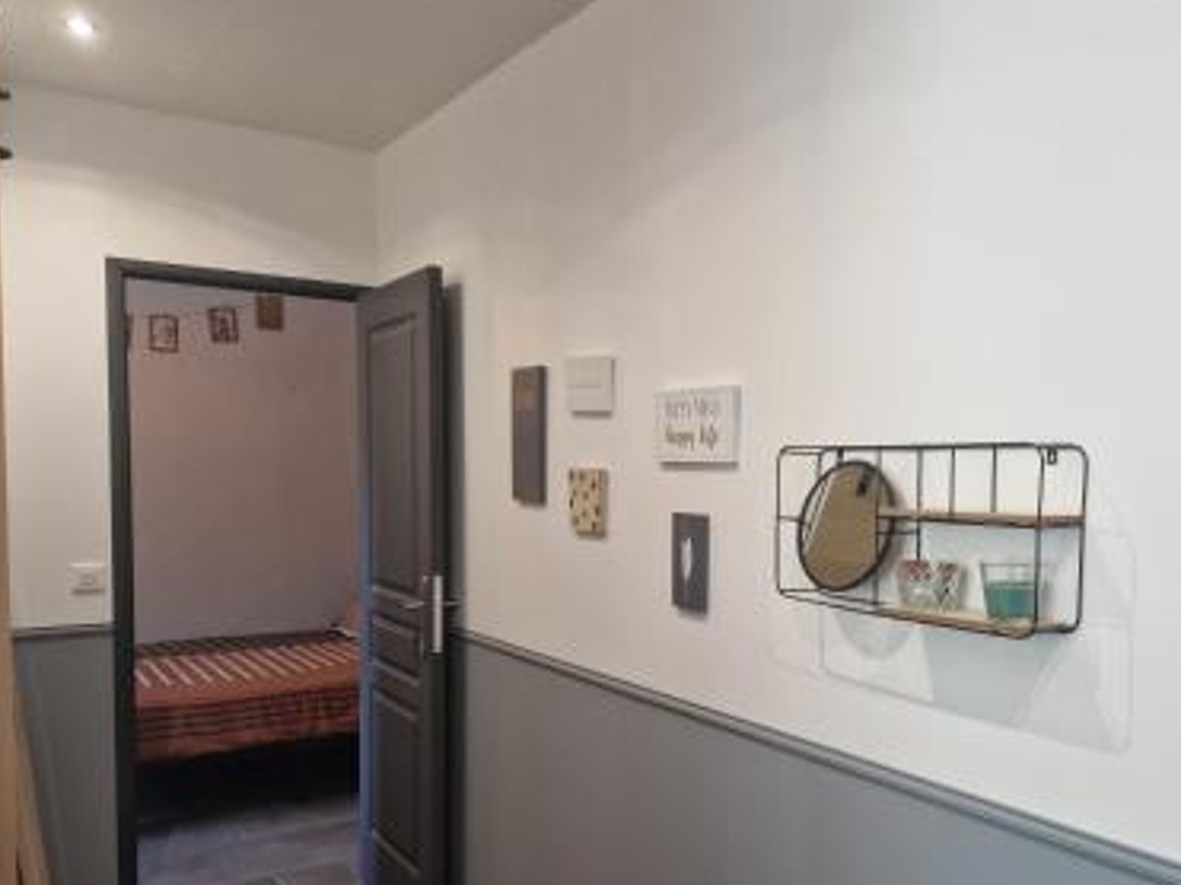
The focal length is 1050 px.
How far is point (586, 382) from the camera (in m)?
2.590
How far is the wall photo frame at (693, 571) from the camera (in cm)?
226.6
